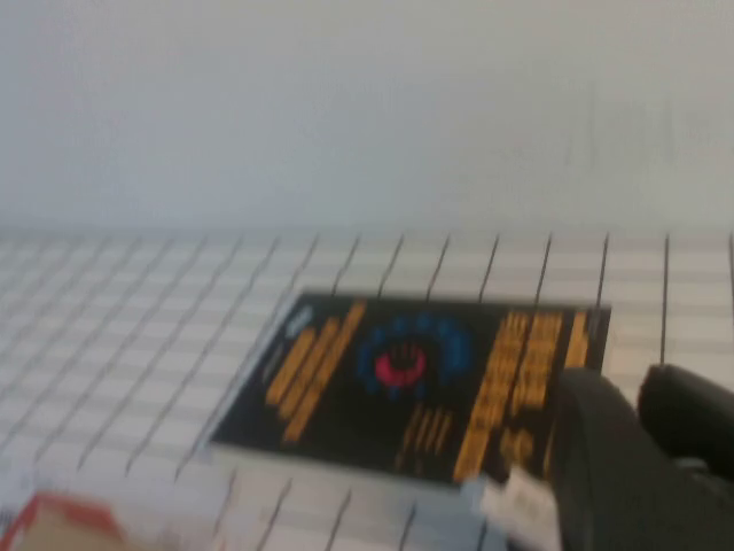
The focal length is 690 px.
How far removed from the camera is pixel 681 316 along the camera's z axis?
54.5 centimetres

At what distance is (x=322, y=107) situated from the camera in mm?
617

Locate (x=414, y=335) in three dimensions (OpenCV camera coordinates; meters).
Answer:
(0.048, 0.044, 0.578)

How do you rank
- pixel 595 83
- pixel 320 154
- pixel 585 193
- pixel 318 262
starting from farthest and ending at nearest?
pixel 318 262
pixel 320 154
pixel 585 193
pixel 595 83

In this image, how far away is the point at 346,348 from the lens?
0.592m

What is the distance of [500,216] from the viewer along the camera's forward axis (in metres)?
0.633

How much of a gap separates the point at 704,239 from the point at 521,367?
20.5cm

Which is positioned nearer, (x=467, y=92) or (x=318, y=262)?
(x=467, y=92)

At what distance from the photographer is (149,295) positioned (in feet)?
2.601

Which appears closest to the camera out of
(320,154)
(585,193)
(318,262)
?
(585,193)

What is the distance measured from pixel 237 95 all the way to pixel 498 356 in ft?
1.113

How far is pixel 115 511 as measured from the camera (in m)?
0.547

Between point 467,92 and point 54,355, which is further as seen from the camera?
point 54,355

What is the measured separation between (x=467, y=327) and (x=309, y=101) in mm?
244

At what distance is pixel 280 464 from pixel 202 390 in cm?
14.4

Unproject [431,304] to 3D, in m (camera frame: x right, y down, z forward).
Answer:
(0.065, 0.019, 0.608)

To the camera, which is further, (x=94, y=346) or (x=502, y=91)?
(x=94, y=346)

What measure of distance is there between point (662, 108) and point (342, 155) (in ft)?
0.900

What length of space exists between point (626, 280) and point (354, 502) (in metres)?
0.301

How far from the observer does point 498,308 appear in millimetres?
577

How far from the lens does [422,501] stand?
45.7cm

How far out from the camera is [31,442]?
0.643m

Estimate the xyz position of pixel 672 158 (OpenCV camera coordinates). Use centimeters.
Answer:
(24.0, -9.5, 53.2)
